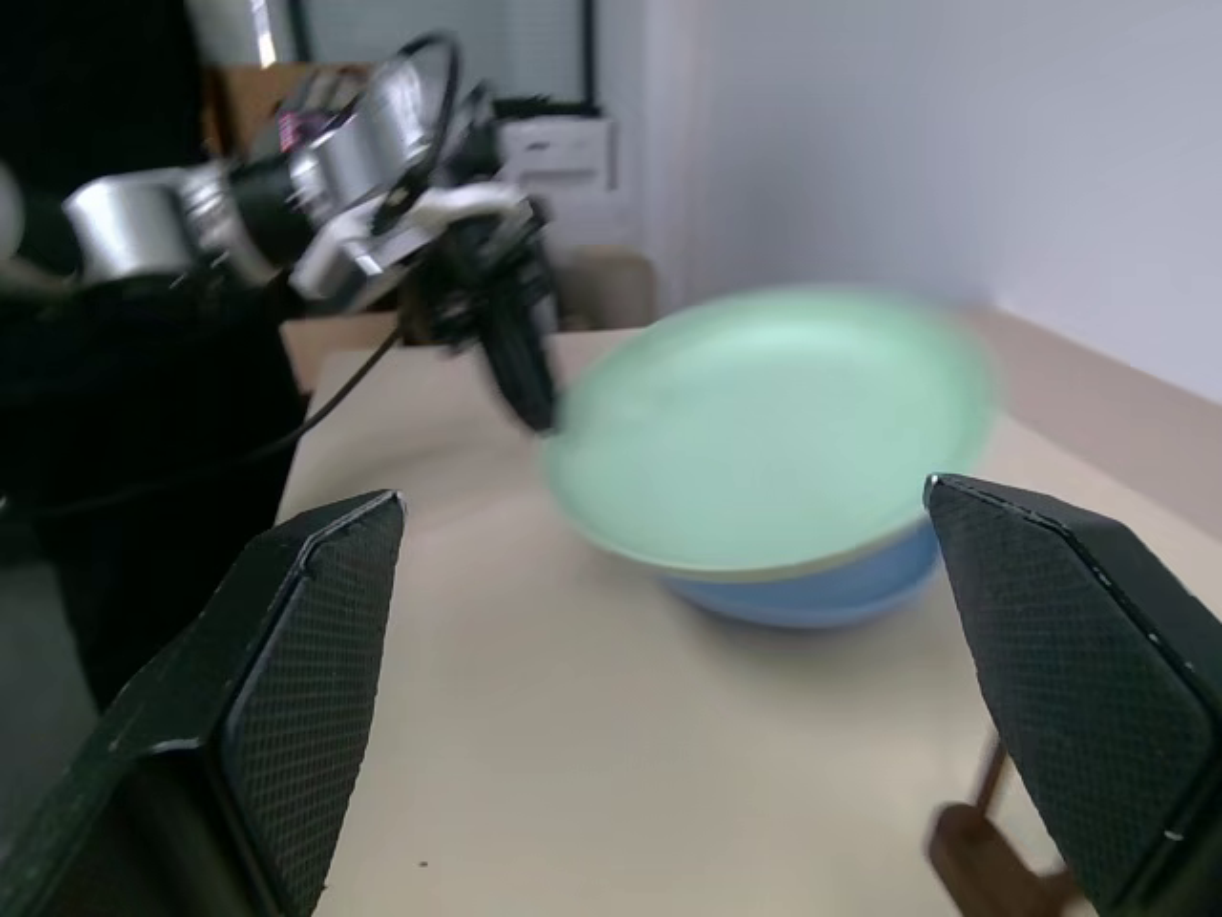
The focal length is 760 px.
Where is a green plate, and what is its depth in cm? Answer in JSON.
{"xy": [701, 440], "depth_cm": 36.4}
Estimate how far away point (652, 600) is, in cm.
41.0
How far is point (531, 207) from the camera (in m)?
0.35
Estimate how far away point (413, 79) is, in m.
0.33
